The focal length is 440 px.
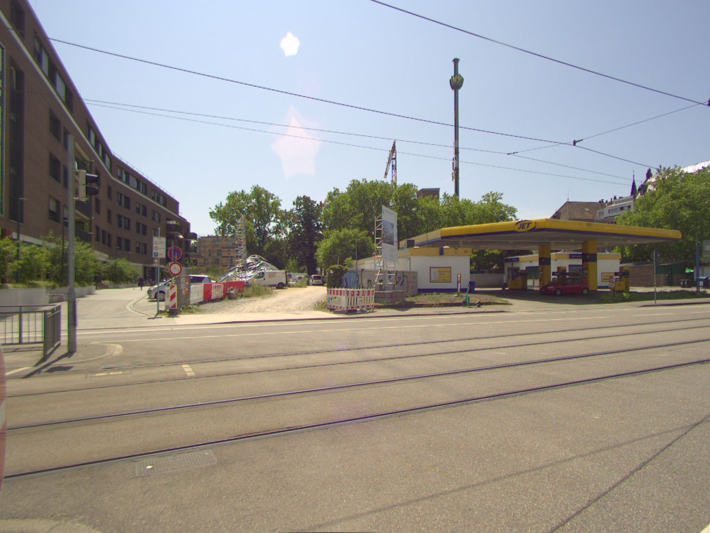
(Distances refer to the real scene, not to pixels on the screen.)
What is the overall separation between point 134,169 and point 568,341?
224 feet

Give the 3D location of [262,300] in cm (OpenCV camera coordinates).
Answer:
(-540, 188, 2503)

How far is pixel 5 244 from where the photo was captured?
1676cm

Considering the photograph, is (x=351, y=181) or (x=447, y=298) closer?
(x=447, y=298)

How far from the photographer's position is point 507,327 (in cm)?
1350

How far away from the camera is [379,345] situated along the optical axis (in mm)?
9973

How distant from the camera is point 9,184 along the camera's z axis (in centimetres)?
2377

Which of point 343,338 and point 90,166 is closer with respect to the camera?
point 343,338

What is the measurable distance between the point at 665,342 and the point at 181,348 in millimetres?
11155

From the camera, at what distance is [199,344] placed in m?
9.75

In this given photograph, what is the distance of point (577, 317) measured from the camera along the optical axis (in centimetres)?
1655

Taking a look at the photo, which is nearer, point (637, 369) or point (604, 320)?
point (637, 369)

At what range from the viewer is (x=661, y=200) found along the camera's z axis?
69970 millimetres

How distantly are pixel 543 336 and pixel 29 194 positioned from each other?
2924 centimetres

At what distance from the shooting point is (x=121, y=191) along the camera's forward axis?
59.2 metres

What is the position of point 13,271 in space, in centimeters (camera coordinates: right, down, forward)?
(-1554, 21, 1908)

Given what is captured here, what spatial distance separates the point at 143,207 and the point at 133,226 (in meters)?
6.21

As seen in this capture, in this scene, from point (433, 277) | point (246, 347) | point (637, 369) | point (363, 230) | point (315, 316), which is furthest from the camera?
point (363, 230)

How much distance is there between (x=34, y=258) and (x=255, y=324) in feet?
45.6

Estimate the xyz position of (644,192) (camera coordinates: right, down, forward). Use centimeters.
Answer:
(4783, -1174, 7506)

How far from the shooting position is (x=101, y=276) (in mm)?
50006

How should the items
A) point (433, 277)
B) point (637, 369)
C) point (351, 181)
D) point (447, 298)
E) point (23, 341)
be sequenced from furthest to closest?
point (351, 181) > point (433, 277) > point (447, 298) > point (23, 341) > point (637, 369)

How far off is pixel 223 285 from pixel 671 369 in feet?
85.8
